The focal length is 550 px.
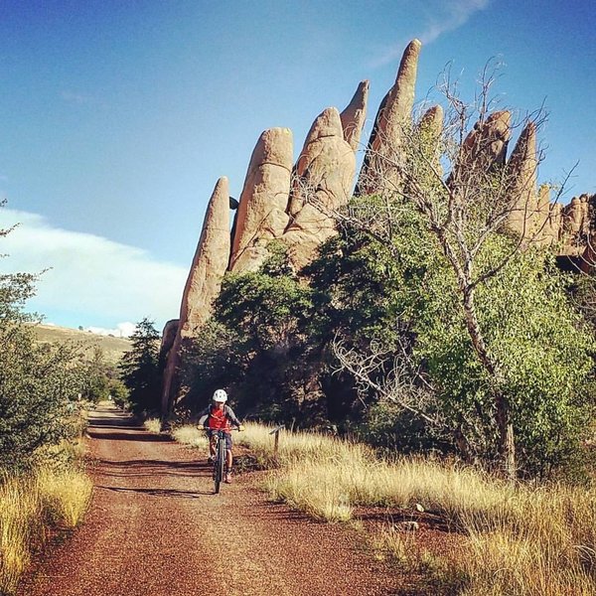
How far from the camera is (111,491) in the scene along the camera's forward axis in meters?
10.5

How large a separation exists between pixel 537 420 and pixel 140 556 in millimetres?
6525

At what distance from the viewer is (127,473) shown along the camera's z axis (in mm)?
13727

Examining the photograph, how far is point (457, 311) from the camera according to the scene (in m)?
10.1

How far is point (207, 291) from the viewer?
43.8m

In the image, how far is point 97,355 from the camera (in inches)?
722

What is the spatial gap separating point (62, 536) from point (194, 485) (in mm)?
5187

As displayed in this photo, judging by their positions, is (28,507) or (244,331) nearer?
(28,507)

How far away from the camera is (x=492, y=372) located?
9.16 m

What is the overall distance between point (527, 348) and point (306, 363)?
2157cm

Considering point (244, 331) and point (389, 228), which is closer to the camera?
point (389, 228)

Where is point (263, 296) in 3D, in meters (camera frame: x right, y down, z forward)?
(-1.81, -0.08, 29.14)

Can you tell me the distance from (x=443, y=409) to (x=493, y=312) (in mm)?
2077

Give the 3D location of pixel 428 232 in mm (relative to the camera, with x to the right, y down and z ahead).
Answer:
(2457, -1224, 10398)

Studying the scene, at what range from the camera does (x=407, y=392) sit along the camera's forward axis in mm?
13555

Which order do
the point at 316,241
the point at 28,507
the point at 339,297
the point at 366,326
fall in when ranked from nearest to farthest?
the point at 28,507 < the point at 366,326 < the point at 339,297 < the point at 316,241

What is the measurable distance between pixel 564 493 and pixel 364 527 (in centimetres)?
277

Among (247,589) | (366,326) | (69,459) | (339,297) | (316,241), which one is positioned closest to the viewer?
(247,589)

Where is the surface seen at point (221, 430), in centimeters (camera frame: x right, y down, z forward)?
(-150, 259, 1080)

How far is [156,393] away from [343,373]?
2207 centimetres

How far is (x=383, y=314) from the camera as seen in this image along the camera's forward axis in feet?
76.8

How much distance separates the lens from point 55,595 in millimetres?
4773

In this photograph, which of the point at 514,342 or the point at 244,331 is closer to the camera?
the point at 514,342
